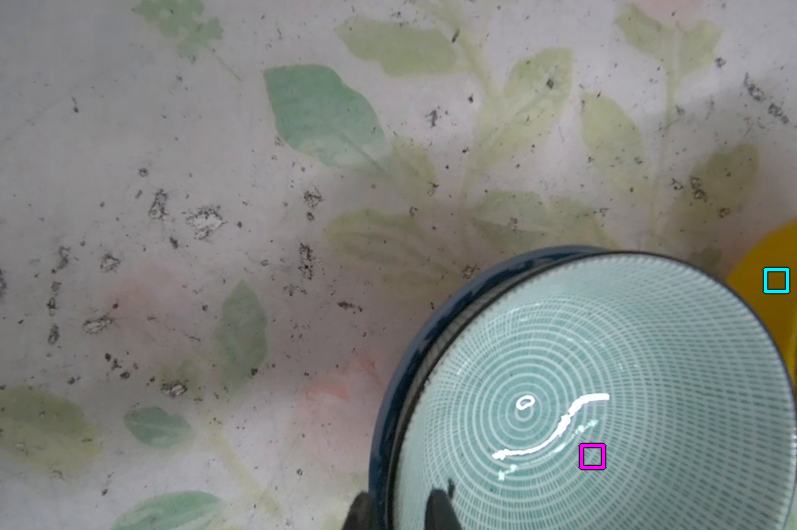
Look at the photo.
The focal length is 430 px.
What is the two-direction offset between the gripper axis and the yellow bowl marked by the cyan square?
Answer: Move 13.1 centimetres to the right and 2.0 centimetres up.
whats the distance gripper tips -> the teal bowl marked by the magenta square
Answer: The gap is 8.7 centimetres.
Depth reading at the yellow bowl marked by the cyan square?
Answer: Maybe 14.7 centimetres.
